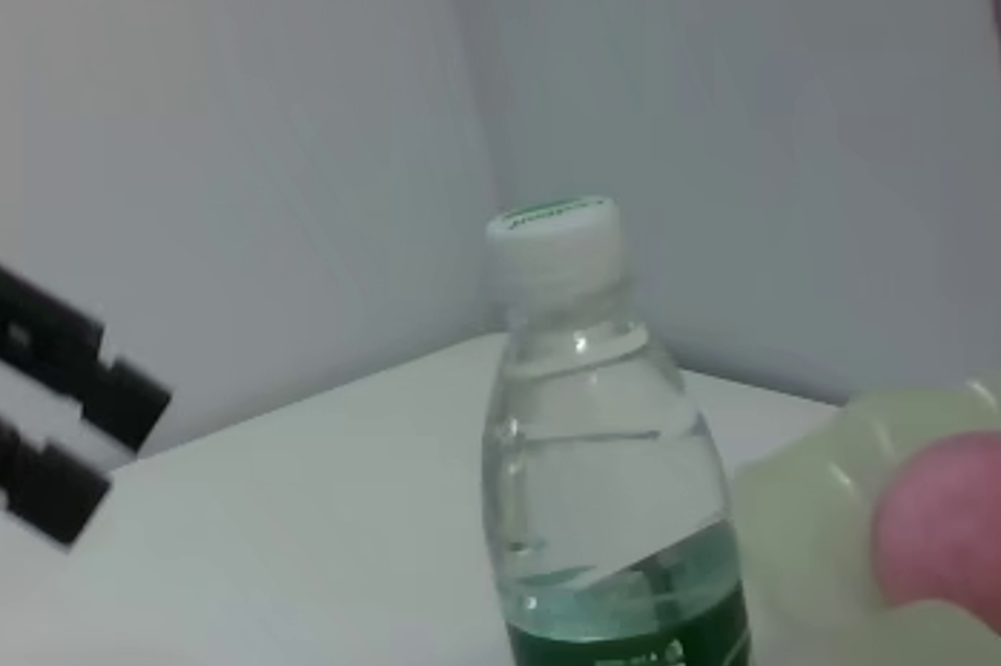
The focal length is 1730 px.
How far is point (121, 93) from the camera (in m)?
0.861
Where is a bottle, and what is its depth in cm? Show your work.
Pixel: (609, 535)
Opposite edges: (497, 581), (734, 541)
Size in pixels = √((734 - 497)² + (581 - 541)²) = 240 px
Real size ≈ 5.7 cm
Distance = focal length · real size / size in pixels = 1730 · 5.7 / 240 = 41.1 cm
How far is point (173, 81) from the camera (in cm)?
87.2
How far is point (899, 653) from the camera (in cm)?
44.7
